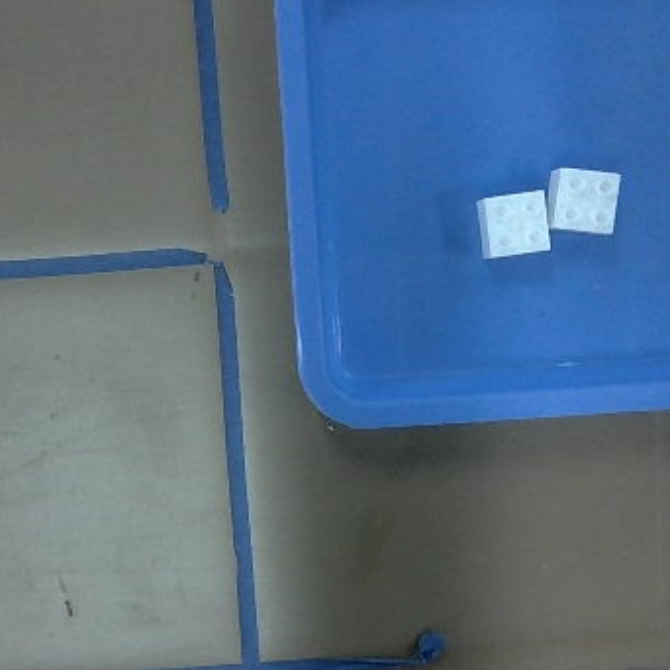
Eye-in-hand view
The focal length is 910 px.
Question: Do you know how wide the white block near (514, 218) is in inches? Just the number.
Answer: 1.4

